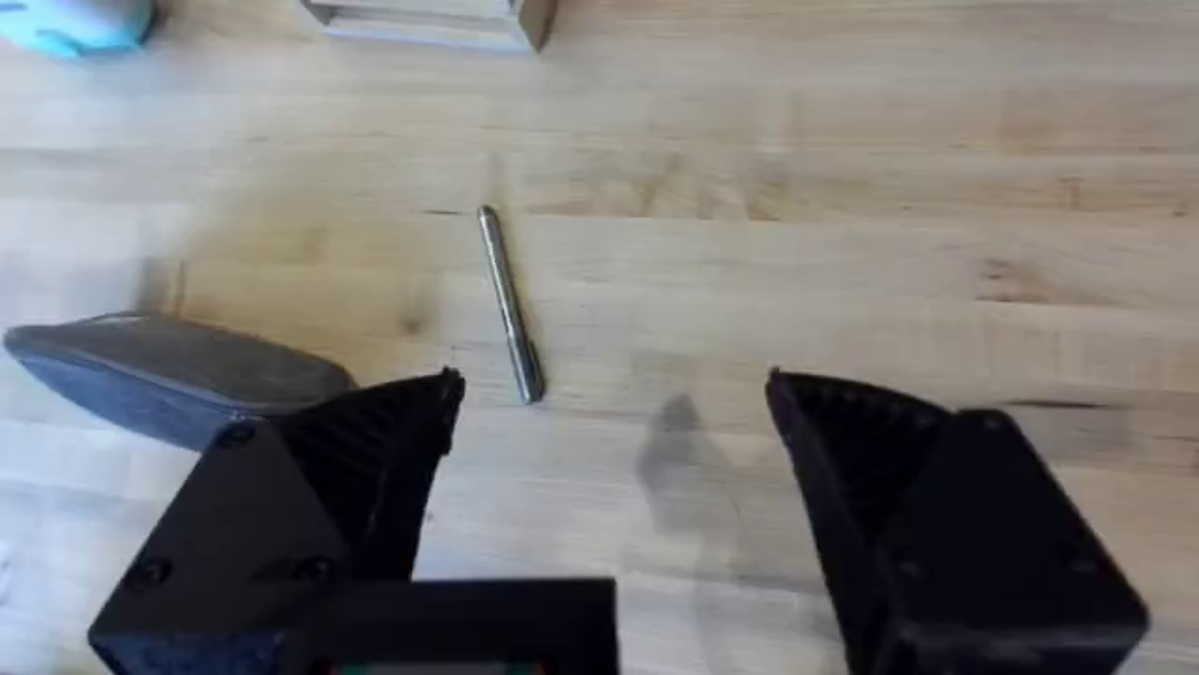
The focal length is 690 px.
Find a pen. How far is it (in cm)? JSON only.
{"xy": [510, 306], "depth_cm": 46.7}
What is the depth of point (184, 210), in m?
0.547
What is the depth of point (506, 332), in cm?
47.0
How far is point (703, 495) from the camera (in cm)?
42.4
